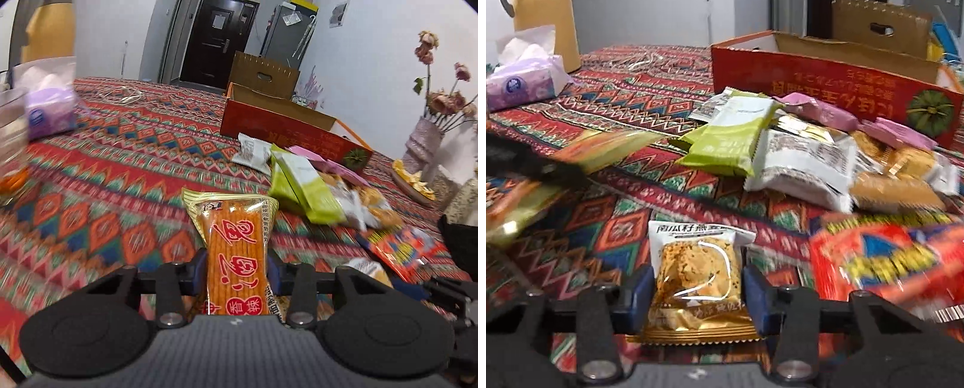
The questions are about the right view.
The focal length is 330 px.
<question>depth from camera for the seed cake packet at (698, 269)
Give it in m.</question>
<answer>0.132 metres.</answer>
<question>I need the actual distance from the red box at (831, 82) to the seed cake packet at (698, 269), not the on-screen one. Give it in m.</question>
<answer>0.310 metres.</answer>
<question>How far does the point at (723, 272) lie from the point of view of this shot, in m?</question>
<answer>0.132 metres.</answer>
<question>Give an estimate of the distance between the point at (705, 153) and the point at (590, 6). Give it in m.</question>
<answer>3.992 metres.</answer>
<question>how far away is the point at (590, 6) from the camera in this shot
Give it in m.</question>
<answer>3.198 metres.</answer>
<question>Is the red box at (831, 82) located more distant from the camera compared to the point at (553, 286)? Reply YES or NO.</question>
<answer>YES.</answer>
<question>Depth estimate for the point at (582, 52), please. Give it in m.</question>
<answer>3.635 metres.</answer>
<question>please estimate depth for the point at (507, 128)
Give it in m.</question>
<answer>0.374 metres.</answer>
